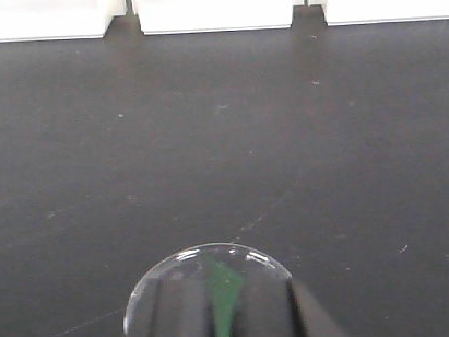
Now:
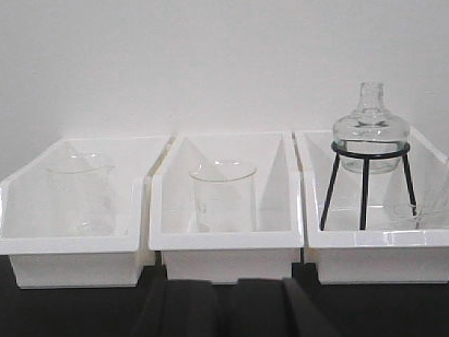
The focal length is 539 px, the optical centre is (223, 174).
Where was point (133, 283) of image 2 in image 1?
[100, 34]
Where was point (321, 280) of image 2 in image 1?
[328, 21]
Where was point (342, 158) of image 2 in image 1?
out of view
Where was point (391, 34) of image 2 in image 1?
out of view
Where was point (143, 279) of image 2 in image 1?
[111, 29]
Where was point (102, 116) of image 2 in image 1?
out of view
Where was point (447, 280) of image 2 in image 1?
out of view
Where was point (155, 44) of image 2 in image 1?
out of view
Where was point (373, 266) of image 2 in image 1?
out of view
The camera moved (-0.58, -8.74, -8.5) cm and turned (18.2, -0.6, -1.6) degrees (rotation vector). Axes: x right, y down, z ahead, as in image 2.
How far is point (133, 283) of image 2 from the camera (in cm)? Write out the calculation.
Match in image 1: (100, 34)
Lens distortion: small
Without the rotation = (100, 34) rotated by (-18.2, 0.6, 1.6) degrees = (111, 205)
Parallax in y = 205 - 283 = -78 px
Pixels from centre = 205 - 174 = 31 px
Depth = (focal length · move down - pixels from centre · move ahead) / parallax = (539 · (-8.74) - 31 · (-8.5)) / (-78) = (-4710.86 - (-263.5)) / (-78) = -4447.36 / (-78) = 57.0 cm
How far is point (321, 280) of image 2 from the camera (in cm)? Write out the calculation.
Match in image 1: (328, 21)
Lens distortion: small
Without the rotation = (328, 21) rotated by (-18.2, 0.6, 1.6) degrees = (332, 199)
Parallax in y = 199 - 280 = -81 px
Pixels from centre = 199 - 174 = 25 px
Depth = (focal length · move down - pixels from centre · move ahead) / parallax = (539 · (-8.74) - 25 · (-8.5)) / (-81) = (-4710.86 - (-212.5)) / (-81) = -4498.36 / (-81) = 55.5 cm
